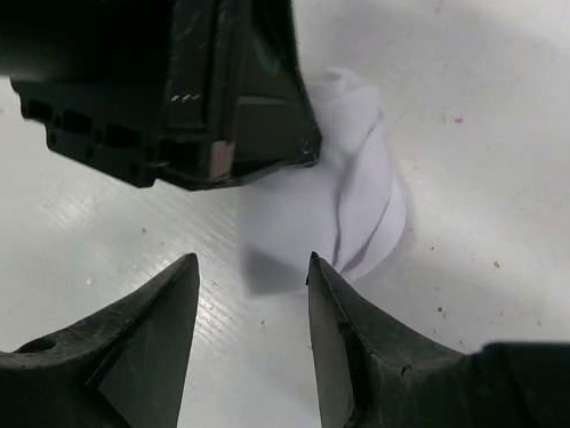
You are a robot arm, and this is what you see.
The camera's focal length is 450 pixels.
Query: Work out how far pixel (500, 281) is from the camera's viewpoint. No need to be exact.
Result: The camera is 20 centimetres from pixel (500, 281).
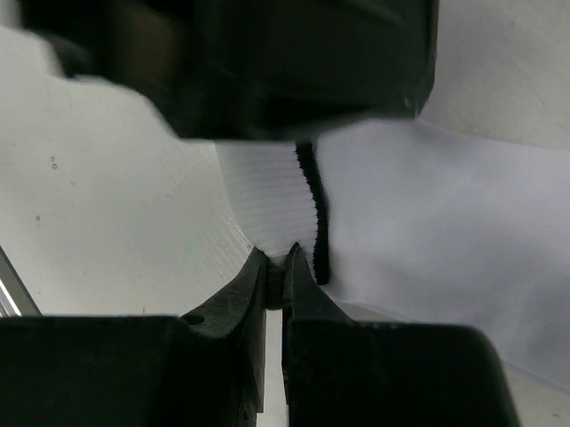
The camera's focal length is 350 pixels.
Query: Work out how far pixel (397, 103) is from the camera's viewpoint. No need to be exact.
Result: The camera is 10 centimetres from pixel (397, 103).
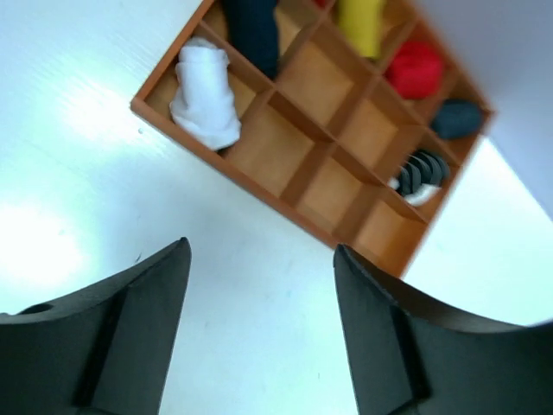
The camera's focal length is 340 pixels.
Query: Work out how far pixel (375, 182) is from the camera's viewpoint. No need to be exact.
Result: The camera is 39 centimetres from pixel (375, 182).
